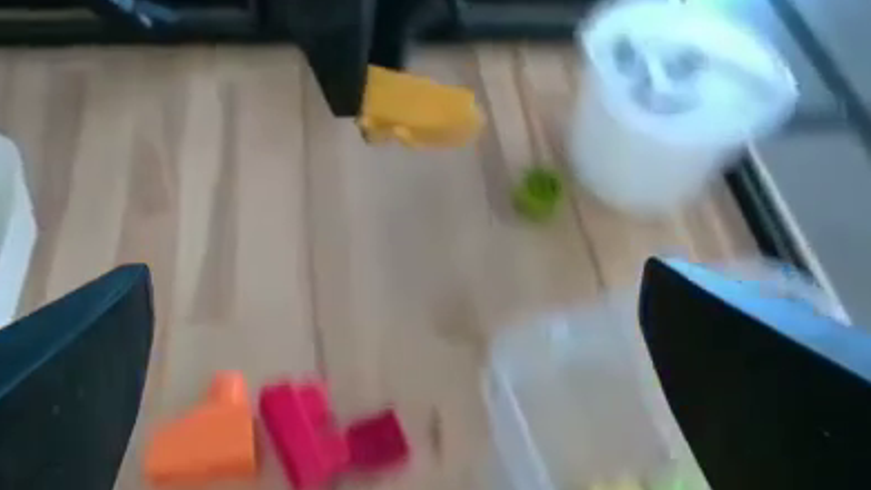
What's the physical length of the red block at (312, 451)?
Approximately 6.1 centimetres.
